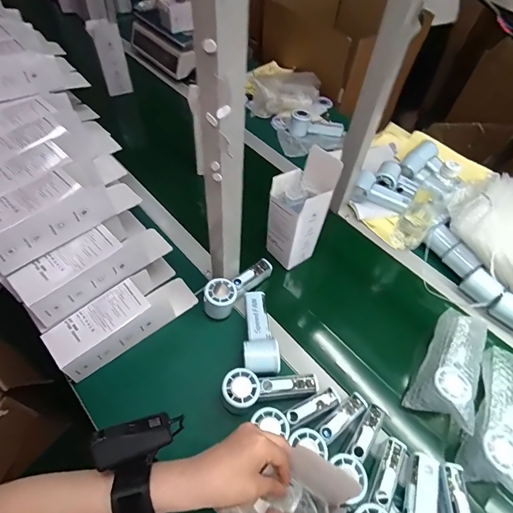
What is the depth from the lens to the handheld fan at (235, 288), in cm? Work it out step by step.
Opposite edges: (206, 315), (265, 258)
Actual size parallel to the image plane: about 15.7 cm
Size in the image = sqrt((265 - 206)^2 + (315 - 258)^2) = 82 px
Focal length: about 350 px
Distance = focal length * actual size / size in the image = 350 * 15.7 / 82 = 67.0 cm
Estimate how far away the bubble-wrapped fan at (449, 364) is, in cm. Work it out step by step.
Opposite edges: (475, 319), (436, 412)
Actual size parallel to the image plane: about 17.5 cm
Size in the image = sqrt((475 - 436)^2 + (412 - 319)^2) = 101 px
Distance = focal length * actual size / size in the image = 350 * 17.5 / 101 = 60.6 cm
